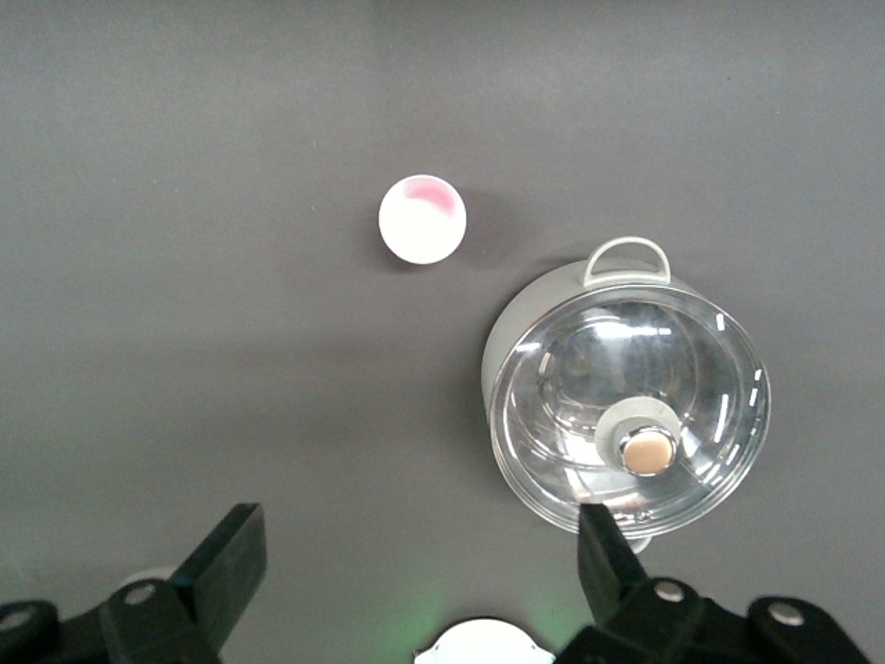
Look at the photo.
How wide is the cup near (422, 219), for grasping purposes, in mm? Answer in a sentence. A grasp on the cup near (422, 219) requires a jaw opening of about 81 millimetres.
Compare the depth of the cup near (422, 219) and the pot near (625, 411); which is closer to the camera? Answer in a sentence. Depth-wise, of the cup near (422, 219) and the pot near (625, 411), the nearer is the pot.
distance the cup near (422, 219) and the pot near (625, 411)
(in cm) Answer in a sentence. As the crow flies, the cup near (422, 219) to the pot near (625, 411) is 25 centimetres.
